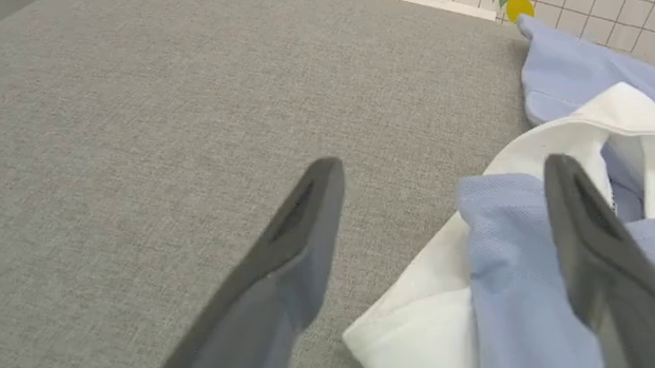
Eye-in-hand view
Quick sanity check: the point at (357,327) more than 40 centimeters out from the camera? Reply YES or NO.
NO
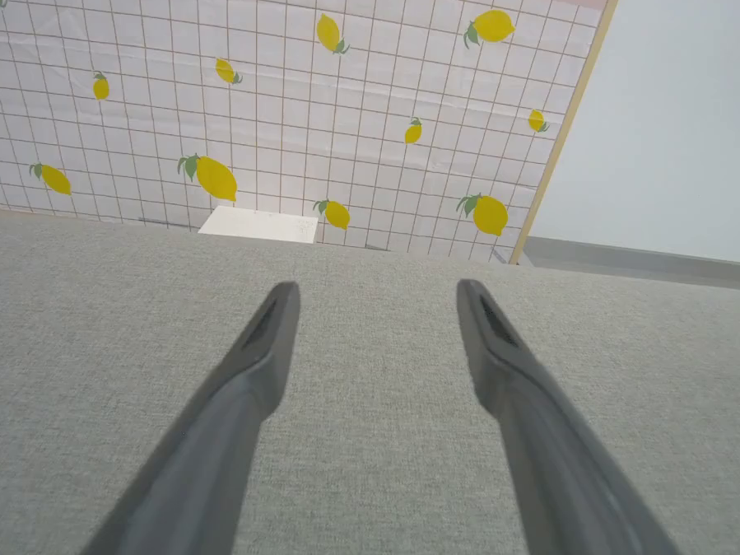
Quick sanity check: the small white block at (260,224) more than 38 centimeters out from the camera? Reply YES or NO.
YES
